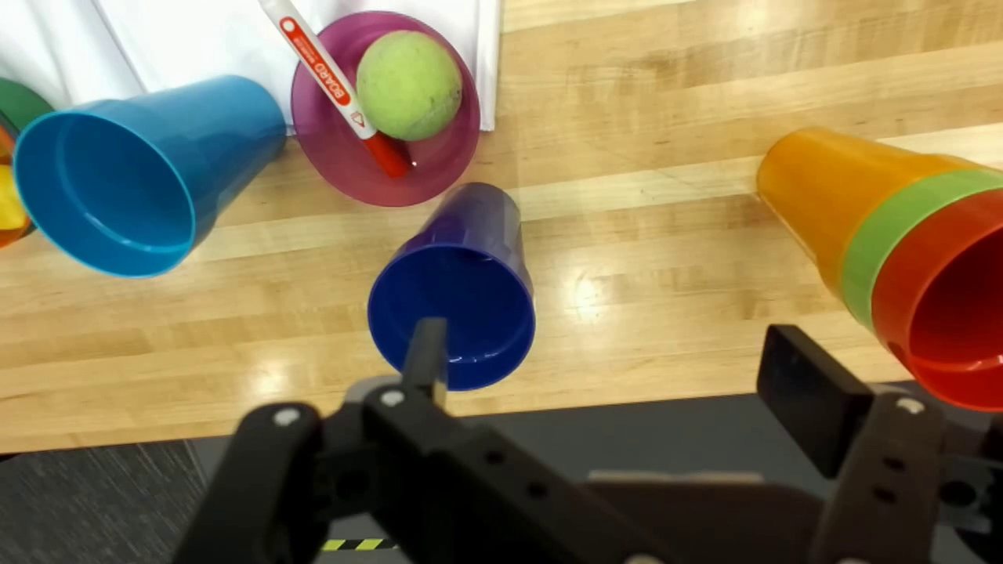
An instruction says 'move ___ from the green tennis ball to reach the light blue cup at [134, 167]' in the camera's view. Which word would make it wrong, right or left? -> right
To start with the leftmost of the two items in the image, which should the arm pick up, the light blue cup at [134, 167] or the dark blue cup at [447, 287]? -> the light blue cup
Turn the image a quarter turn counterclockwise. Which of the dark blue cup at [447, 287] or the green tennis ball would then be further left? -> the green tennis ball
